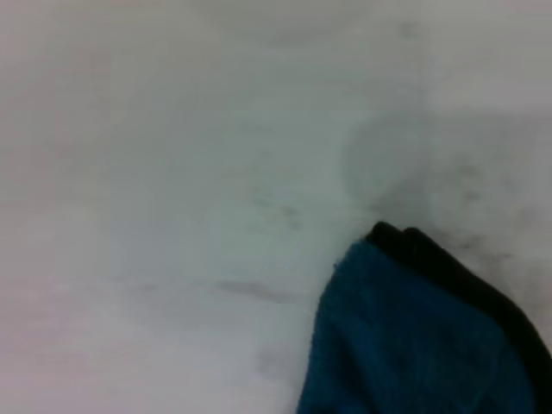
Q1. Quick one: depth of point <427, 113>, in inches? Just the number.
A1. 8.2

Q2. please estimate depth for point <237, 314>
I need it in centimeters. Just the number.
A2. 20.5

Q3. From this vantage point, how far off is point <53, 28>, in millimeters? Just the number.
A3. 199

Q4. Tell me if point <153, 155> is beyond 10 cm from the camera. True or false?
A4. True.

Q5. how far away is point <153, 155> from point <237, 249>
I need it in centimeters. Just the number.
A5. 4.9

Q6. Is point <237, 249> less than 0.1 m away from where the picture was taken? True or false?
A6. False.

